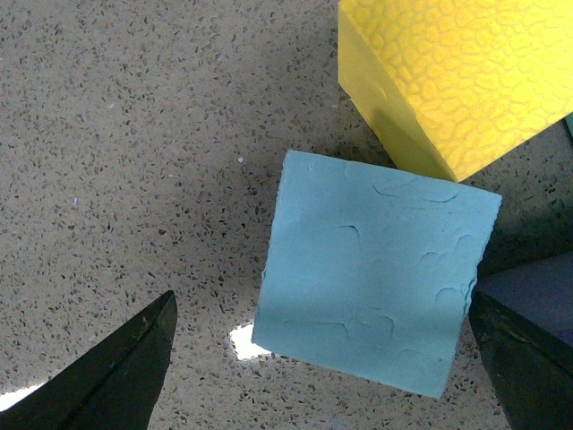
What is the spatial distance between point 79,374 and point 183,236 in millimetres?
103

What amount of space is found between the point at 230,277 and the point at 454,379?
10.8cm

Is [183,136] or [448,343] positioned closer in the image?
[448,343]

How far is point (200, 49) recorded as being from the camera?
0.162 meters

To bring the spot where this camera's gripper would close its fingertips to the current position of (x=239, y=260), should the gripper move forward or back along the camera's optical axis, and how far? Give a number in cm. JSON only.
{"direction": "forward", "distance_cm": 6.3}

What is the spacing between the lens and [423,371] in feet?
0.322

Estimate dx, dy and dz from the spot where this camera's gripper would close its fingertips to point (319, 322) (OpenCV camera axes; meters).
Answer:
(0.001, 0.007, 0.002)

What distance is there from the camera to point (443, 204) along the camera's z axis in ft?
0.312

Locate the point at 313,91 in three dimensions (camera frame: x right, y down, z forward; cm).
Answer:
(1.2, -5.6, 15.5)

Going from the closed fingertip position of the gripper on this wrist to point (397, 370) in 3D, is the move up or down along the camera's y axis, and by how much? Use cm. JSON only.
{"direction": "down", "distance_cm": 2.0}

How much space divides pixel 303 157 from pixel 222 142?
72mm

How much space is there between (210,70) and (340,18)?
8.2cm

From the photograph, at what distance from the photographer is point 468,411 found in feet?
0.500

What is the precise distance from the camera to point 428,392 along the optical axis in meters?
0.098

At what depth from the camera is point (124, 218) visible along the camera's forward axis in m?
0.171

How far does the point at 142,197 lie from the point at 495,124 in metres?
0.146

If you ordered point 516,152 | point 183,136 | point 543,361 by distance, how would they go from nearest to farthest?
1. point 543,361
2. point 516,152
3. point 183,136

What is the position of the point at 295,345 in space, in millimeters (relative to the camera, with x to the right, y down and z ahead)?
(2, 37, 104)

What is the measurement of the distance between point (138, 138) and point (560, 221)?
18.7 cm

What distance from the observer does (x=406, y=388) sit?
0.326ft

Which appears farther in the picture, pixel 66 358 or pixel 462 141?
pixel 66 358

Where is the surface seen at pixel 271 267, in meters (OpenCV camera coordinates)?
(-0.004, 0.014, 0.104)

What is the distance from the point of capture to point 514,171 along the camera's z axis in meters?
0.146

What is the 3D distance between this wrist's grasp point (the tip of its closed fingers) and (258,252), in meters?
0.066

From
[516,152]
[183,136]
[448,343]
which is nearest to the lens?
[448,343]

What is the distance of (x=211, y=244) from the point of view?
165 millimetres

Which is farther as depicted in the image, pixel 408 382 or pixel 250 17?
pixel 250 17
